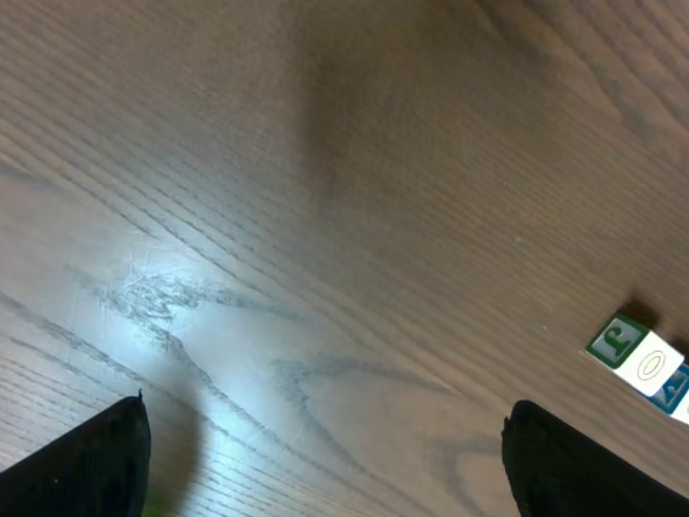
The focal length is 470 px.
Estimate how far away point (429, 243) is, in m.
0.26
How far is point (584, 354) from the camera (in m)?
0.29
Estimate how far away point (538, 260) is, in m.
0.27
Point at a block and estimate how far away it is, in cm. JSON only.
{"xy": [632, 351], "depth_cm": 25.8}
